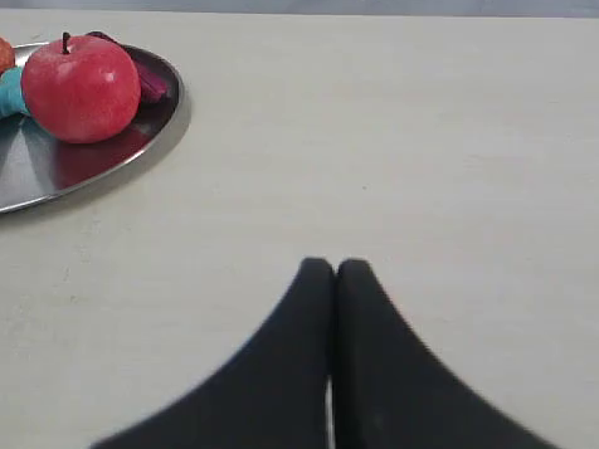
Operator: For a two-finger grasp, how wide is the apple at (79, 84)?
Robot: 80 millimetres
